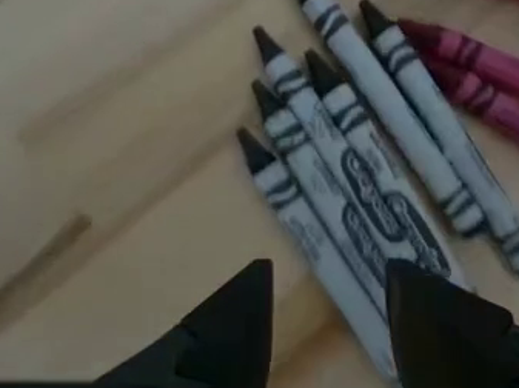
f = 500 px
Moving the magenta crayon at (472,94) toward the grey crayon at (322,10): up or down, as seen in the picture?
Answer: Up
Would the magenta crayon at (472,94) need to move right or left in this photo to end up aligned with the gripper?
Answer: Left
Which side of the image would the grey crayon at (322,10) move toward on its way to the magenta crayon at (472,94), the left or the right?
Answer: Right
